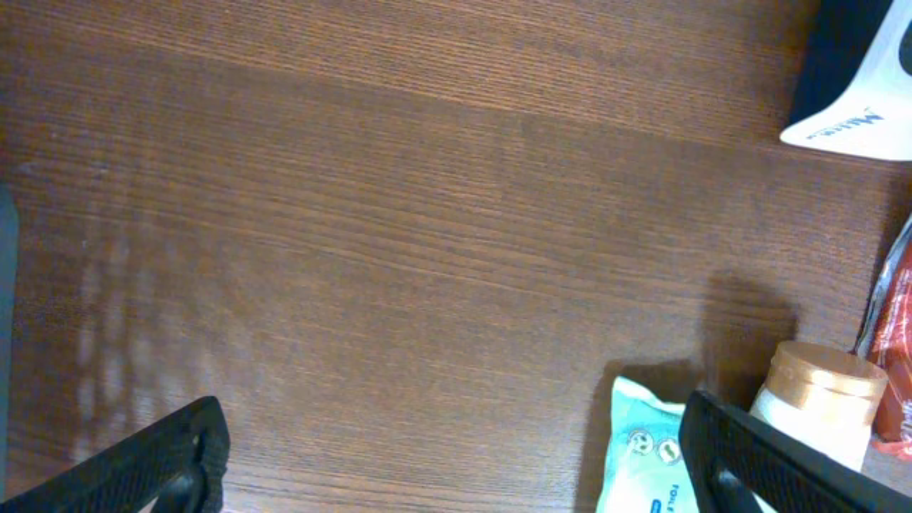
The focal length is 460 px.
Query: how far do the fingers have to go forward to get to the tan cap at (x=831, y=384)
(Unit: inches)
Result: Projected onto the approach axis, the distance from the fingertips to the tan cap at (x=831, y=384) comes to 4.5 inches.
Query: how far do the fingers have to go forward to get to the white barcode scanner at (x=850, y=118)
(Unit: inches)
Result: Projected onto the approach axis, the distance from the fingertips to the white barcode scanner at (x=850, y=118) comes to 6.4 inches.
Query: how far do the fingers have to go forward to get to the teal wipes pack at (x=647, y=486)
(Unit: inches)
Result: Projected onto the approach axis, the distance from the fingertips to the teal wipes pack at (x=647, y=486) comes to 4.2 inches.
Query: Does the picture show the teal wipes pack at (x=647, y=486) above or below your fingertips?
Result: The teal wipes pack at (x=647, y=486) appears below the fingertips in the picture.
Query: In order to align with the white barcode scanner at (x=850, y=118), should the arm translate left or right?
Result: The white barcode scanner at (x=850, y=118) is positioned to the gripper's right.
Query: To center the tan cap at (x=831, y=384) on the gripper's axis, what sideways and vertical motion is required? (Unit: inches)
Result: To center the tan cap at (x=831, y=384) on the tool axis, the gripper moves 7.7 inches to the right and 3.6 inches down.
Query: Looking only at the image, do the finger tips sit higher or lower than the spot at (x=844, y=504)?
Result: The finger tips are higher in the image.
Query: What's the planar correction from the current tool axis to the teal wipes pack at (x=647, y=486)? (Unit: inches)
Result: The planar move that aligns the end effector with the teal wipes pack at (x=647, y=486) is 4.3 inches to the right and 6.3 inches down.
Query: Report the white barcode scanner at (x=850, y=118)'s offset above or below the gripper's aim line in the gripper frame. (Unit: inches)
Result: Looking through the wrist camera, the vertical separation between the gripper's forward line and the white barcode scanner at (x=850, y=118) is 1.3 inches up.
